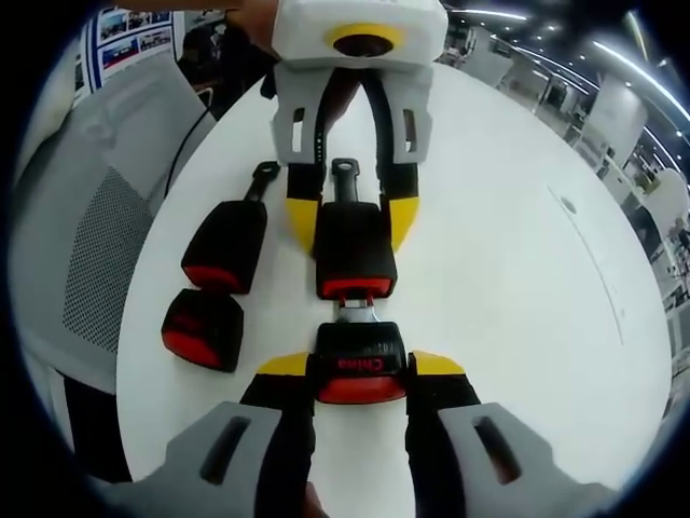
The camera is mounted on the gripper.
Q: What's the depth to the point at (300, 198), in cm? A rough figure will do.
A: 14 cm.
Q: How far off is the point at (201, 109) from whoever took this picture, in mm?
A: 266 mm.
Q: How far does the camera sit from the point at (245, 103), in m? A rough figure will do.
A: 0.37 m.
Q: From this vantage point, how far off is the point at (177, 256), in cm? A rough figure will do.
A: 17 cm.
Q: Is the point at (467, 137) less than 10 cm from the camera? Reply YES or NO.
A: NO.
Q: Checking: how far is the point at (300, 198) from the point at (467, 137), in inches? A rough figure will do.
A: 13 in.
